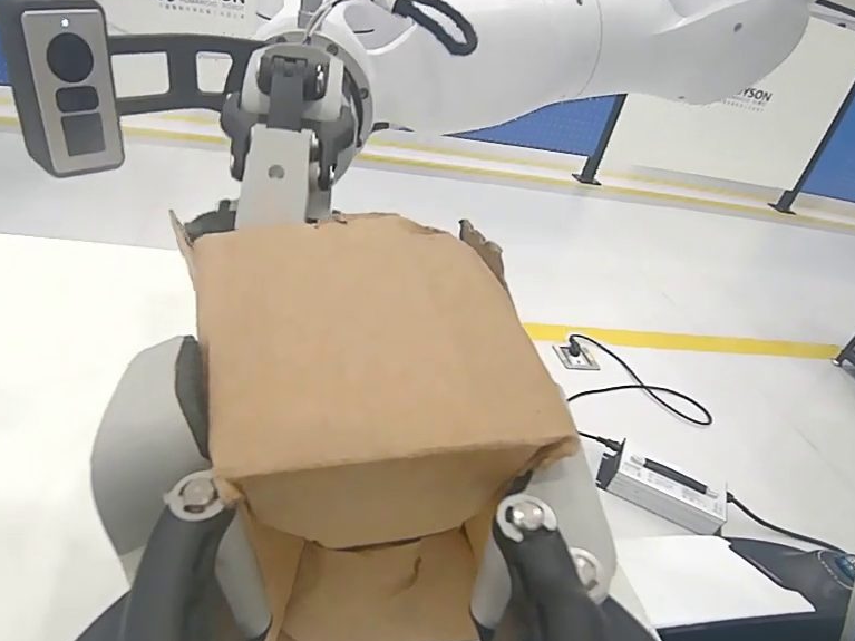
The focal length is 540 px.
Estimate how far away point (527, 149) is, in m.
3.035
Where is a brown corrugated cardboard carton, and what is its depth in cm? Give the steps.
Position in the image: (381, 390)
Edge pixels: (211, 452), (565, 407)
Span in pixels = √((565 − 211)² + (452 − 407)²) = 357 px
Real span ≈ 6.4 cm
Distance from the camera = focal length × real span / span in pixels = 540 × 6.4 / 357 = 9.7 cm
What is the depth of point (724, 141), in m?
3.099
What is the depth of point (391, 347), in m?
0.105
